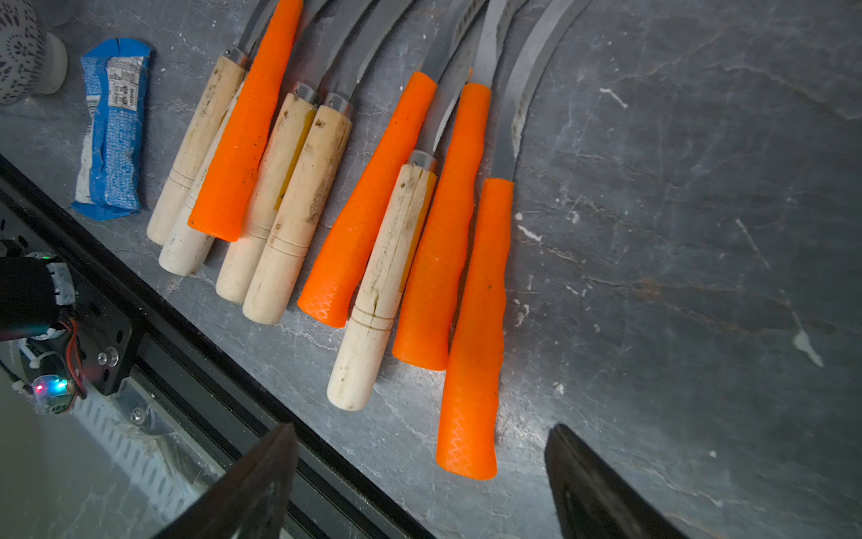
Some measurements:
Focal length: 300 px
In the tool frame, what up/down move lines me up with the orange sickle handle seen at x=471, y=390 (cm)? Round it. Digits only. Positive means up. -3
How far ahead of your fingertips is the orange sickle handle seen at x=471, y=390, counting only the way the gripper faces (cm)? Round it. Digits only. 5
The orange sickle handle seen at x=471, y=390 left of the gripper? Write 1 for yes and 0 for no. 0
